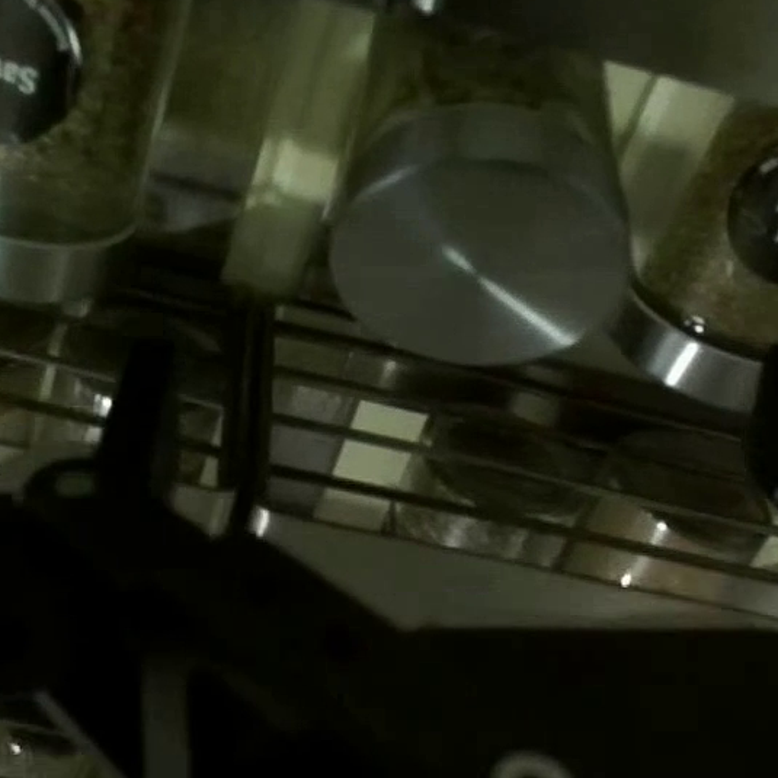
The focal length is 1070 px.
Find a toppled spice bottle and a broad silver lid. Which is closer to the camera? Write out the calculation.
Toppled spice bottle: at (64, 9), depth ≈ 17.4 cm
Broad silver lid: at (479, 252), depth ≈ 15.3 cm
Depths: 15.3 < 17.4
Closer to the camera: broad silver lid
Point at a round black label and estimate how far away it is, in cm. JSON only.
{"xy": [6, 41], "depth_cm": 17.8}
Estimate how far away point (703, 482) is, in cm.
27.3
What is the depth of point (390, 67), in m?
0.174
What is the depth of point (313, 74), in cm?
25.5
